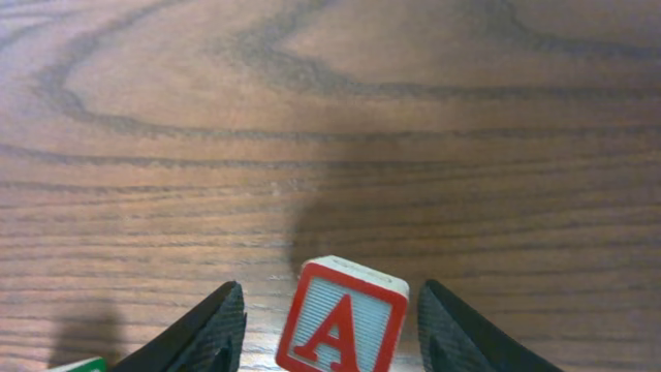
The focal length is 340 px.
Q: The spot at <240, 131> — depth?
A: 138 mm.
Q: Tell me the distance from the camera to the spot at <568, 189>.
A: 108 mm.
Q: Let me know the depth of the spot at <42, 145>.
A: 161 mm.
